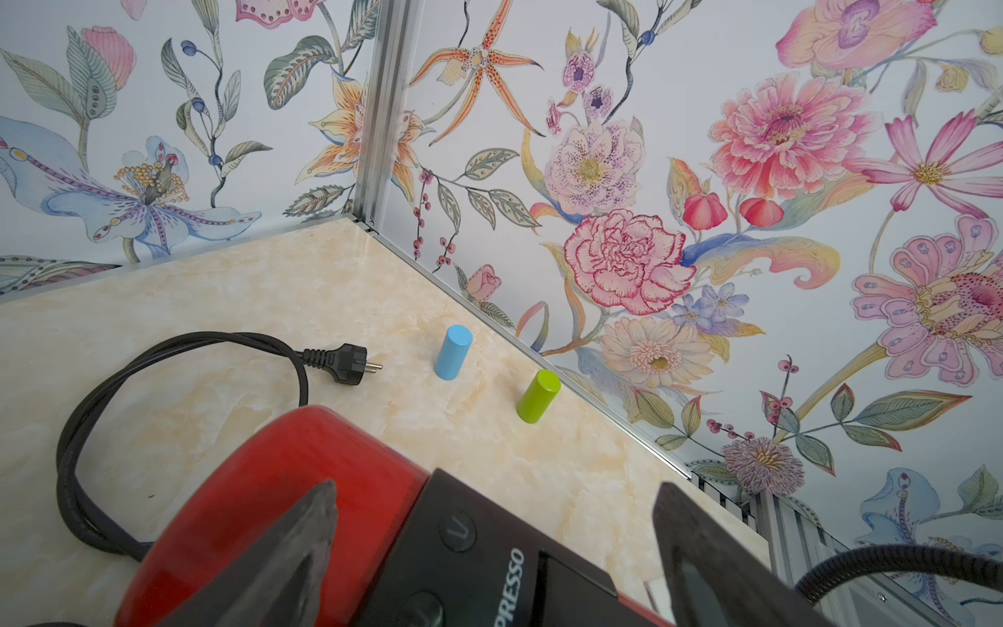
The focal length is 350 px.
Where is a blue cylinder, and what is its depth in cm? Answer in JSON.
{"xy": [457, 340], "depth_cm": 38.0}
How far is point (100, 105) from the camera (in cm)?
30.4
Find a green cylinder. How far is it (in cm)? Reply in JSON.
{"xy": [545, 386], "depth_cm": 38.2}
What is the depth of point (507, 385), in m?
0.439
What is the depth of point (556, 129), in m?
0.444
